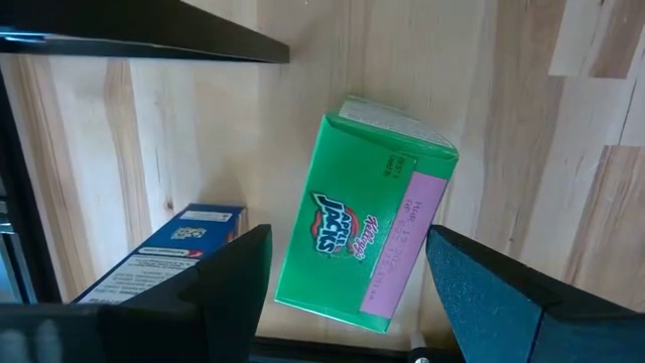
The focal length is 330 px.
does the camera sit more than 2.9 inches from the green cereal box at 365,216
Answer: yes
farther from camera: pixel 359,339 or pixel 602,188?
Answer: pixel 359,339
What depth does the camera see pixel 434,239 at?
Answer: around 3.9 inches
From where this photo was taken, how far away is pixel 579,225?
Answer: around 8.7 inches
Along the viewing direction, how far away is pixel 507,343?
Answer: around 2.7 inches
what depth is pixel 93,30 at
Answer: around 2.3 inches
